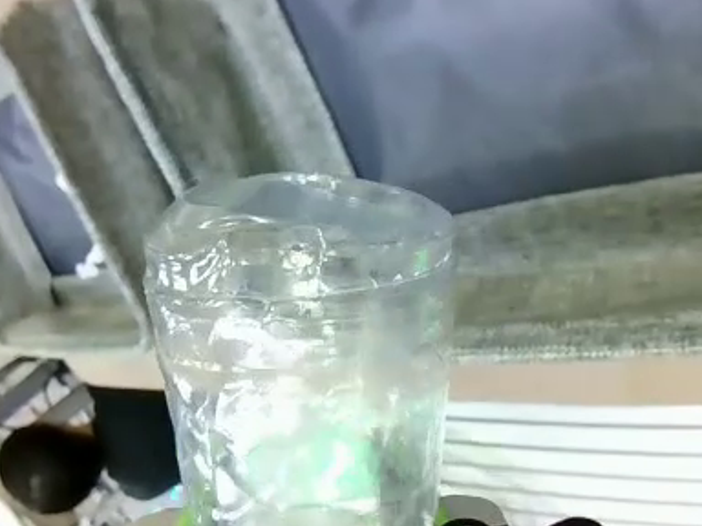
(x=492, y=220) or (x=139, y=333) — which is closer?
(x=492, y=220)

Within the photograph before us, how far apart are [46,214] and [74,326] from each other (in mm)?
101

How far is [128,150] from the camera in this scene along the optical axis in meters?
0.37

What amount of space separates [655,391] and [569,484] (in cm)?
30.0

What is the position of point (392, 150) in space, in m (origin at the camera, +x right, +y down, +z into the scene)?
(0.020, -0.054, 0.318)

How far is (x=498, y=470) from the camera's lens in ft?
2.02

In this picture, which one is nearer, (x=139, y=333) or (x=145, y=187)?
(x=145, y=187)

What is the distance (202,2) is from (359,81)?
8.7 cm

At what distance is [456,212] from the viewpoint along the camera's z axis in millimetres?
318

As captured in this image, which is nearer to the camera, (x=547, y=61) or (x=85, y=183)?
(x=547, y=61)

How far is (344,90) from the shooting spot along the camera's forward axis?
0.31 metres

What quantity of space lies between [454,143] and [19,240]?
17.30 inches

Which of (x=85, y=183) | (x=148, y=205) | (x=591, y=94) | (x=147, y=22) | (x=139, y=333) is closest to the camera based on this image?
(x=591, y=94)

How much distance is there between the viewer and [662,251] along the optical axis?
0.866ft

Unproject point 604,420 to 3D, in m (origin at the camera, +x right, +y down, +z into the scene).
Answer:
(0.212, 0.128, 0.518)

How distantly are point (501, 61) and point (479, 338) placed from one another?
0.377 feet

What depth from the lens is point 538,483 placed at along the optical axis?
593 millimetres

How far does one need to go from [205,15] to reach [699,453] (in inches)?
18.90

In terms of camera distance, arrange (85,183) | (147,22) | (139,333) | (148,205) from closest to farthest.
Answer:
(147,22) → (85,183) → (148,205) → (139,333)

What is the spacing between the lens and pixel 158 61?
0.932 feet

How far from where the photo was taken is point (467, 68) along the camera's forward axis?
0.909 feet

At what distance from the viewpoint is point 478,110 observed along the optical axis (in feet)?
0.93

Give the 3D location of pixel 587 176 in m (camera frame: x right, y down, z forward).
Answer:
(0.102, -0.038, 0.273)
